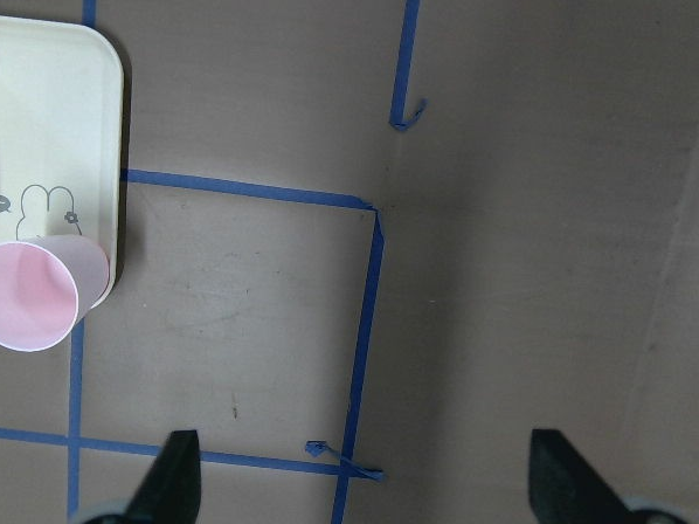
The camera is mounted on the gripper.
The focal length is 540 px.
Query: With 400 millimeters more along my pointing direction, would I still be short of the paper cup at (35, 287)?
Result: Nope.
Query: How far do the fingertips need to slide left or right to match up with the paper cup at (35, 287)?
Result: Left by 24.6 centimeters.
